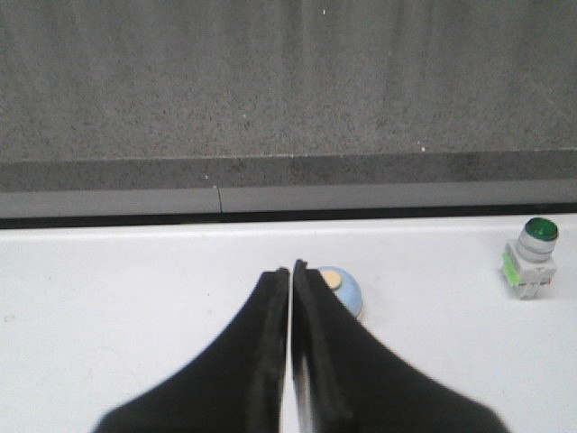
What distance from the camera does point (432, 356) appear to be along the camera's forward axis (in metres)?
0.371

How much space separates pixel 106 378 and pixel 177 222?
0.186 metres

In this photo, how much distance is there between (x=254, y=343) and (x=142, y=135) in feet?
1.369

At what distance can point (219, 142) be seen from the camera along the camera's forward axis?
1.477ft

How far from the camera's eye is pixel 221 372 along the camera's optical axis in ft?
0.229

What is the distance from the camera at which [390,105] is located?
1.654ft

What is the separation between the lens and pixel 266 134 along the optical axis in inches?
18.09

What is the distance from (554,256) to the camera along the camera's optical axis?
45.0 cm

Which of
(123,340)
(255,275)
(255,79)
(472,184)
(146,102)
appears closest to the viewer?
(123,340)

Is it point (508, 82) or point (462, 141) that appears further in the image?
point (508, 82)

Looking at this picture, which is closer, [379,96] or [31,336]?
[31,336]

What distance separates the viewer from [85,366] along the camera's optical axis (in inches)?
14.54

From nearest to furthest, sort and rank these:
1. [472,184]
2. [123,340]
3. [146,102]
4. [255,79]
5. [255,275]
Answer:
[123,340] → [255,275] → [472,184] → [146,102] → [255,79]

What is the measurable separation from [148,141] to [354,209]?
23.6cm

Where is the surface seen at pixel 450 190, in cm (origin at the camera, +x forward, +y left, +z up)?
(48.0, -17.4, 0.6)

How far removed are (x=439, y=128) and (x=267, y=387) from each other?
435 millimetres

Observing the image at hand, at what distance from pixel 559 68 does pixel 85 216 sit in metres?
0.606

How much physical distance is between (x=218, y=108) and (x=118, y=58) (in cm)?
21.8

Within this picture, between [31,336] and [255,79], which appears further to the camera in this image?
[255,79]

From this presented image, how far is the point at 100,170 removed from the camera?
436 millimetres

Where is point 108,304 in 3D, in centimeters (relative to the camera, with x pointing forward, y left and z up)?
(41.6, 16.9, -10.1)

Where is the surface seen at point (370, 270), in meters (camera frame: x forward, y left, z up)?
(0.443, -0.082, -0.074)

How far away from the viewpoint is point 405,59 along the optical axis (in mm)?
602
